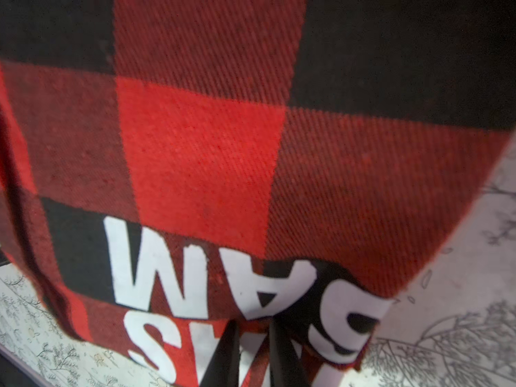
The lateral move that lines the hand up with the cloth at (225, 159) is 0.7 cm to the left.
From where the picture was taken, the cloth is about 6.3 cm away.
Pointing the TCP at the cloth means moving it in the image up.
